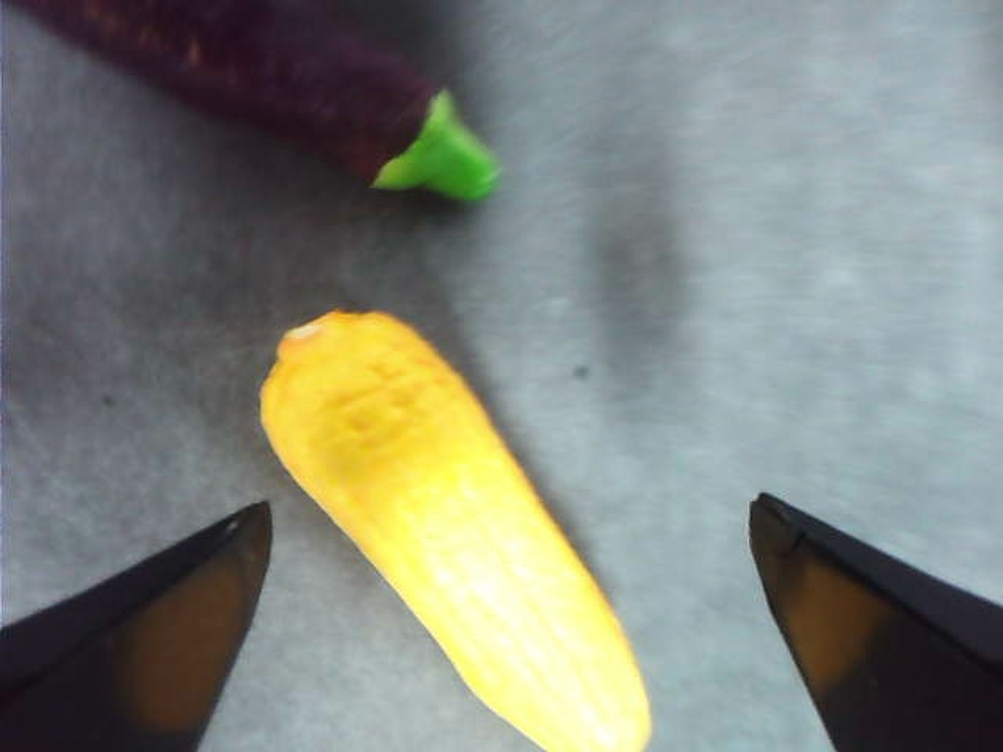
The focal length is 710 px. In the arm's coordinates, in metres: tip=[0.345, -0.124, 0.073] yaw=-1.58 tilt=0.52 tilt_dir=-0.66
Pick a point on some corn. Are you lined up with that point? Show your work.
Corn: at (448, 535)
Going straight down, the gripper lands at: (477, 506)
Offset right in the picture ≈ -0.006 m
Offset up in the picture ≈ -0.006 m
Picture right, in the arm's axes = (cos(yaw), sin(yaw)) = (cos(-1.58), sin(-1.58)) = (-0.009, -1.000)
Picture up, in the arm's axes = (-sin(yaw), cos(yaw)) = (1.000, -0.009)
Move = offset right · picture right + offset up · picture up = -0.006 · (-0.009, -1.000) + (-0.006) · (1.000, -0.009) = (-0.006, 0.006) m
Target = tip + move = (0.345, -0.124) + (-0.006, 0.006) = (0.339, -0.118) m
Length of the move = √((-0.006)² + 0.006²) = 0.008 m
Lined up (within 0.02 m)? 0.008 < 0.02, so yes
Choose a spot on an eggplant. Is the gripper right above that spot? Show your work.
Eggplant: at (249, 69)
Going straight down, the gripper lands at: (477, 506)
Offset right in the picture ≈ -0.047 m
Offset up in the picture ≈ 0.095 m
Picture right, in the arm's axes = (cos(yaw), sin(yaw)) = (cos(-1.58), sin(-1.58)) = (-0.009, -1.000)
Picture up, in the arm's axes = (-sin(yaw), cos(yaw)) = (1.000, -0.009)
Move = offset right · picture right + offset up · picture up = -0.047 · (-0.009, -1.000) + 0.095 · (1.000, -0.009) = (0.095, 0.046) m
Target = tip + move = (0.345, -0.124) + (0.095, 0.046) = (0.440, -0.078) m
Length of the move = √(0.095² + 0.046²) = 0.106 m
Lined up (within 0.02 m)? 0.106 ≥ 0.02, so no
